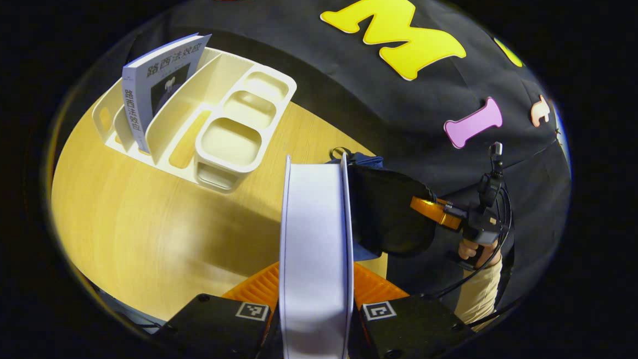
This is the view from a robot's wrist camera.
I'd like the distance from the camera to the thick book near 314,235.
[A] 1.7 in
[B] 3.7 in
B
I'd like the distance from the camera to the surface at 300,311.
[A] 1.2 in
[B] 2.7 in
B
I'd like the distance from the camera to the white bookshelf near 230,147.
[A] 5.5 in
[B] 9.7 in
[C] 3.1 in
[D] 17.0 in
B
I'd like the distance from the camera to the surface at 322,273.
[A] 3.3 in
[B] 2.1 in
A
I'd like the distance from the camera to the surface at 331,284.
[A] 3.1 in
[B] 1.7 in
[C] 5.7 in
A
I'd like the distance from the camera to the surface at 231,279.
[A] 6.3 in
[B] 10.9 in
B
